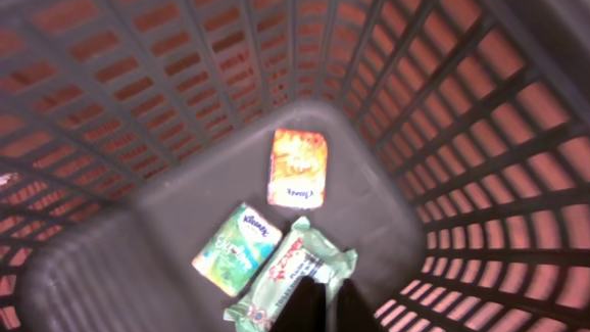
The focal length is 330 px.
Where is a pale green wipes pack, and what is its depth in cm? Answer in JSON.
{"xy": [241, 245], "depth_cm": 31.1}
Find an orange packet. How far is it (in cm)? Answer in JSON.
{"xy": [298, 158], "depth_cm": 34.6}
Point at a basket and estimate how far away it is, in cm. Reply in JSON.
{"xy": [480, 114], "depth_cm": 21.0}
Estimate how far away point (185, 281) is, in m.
0.32
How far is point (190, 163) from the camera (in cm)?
34.1
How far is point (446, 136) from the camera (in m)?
0.25
